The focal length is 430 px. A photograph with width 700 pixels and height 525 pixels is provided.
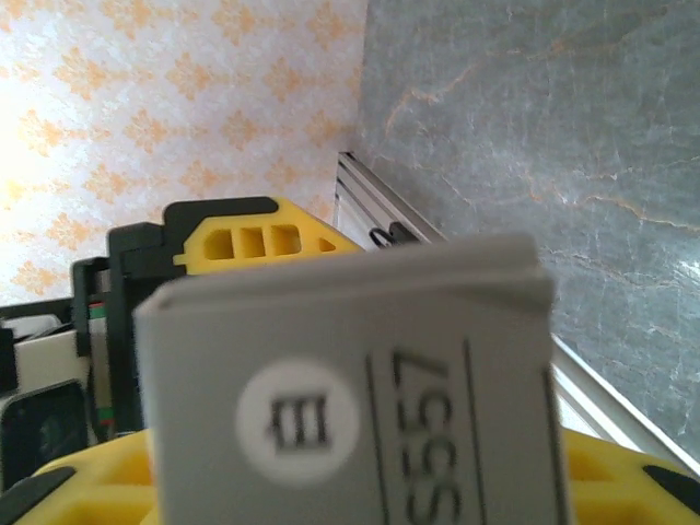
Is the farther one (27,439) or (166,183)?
(166,183)

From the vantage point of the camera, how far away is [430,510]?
46mm

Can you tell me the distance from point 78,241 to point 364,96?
18.04 inches

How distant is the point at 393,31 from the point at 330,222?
350 mm

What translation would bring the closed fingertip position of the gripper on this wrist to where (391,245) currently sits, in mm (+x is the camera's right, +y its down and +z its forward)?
(46, -52, 449)

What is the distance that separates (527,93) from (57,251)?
64.0 cm

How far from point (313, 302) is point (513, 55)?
342 mm

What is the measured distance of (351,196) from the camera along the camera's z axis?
0.669 meters

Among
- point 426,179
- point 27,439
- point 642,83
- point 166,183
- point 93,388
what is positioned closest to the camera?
point 27,439

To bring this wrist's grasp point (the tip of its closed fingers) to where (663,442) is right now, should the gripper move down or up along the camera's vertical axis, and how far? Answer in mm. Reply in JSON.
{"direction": "down", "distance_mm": 74}

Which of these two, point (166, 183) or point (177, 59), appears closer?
point (177, 59)

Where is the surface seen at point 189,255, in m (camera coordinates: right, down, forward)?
(-0.056, -0.001, 0.145)

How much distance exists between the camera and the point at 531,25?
302 millimetres

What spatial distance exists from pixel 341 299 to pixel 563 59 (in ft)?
1.005

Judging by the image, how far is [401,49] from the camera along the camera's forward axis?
0.472 m

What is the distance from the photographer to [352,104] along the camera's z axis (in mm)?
660

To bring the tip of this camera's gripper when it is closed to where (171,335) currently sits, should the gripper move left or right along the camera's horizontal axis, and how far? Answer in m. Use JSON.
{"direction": "left", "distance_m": 0.020}

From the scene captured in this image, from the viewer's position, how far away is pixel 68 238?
23.90 inches

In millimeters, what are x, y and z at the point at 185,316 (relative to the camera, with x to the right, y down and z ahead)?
(-18, 6, 45)

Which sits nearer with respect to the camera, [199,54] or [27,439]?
[27,439]

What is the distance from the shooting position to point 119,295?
145 mm

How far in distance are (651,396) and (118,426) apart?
28.3 cm

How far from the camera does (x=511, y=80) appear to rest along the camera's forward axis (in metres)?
0.327

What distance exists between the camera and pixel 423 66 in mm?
436

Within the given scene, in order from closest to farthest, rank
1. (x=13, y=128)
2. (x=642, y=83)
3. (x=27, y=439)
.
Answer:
(x=27, y=439)
(x=642, y=83)
(x=13, y=128)

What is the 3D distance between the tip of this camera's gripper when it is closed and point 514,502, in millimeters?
51

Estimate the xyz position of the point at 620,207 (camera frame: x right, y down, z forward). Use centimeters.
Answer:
(16.2, -3.1, 25.7)
